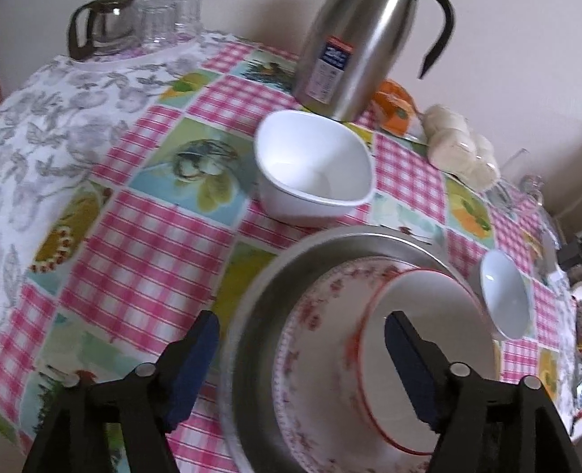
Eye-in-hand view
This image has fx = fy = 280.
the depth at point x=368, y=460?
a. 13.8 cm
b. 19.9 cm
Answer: a.
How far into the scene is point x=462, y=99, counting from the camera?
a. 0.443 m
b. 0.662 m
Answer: a.
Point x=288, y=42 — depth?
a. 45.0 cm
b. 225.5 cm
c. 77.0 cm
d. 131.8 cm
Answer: a.
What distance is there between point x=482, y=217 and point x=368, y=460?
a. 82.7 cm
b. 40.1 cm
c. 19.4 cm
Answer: b.
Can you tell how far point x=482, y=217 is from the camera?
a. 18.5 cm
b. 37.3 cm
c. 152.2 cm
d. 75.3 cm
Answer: b.
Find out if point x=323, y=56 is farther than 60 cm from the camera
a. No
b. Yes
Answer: a.
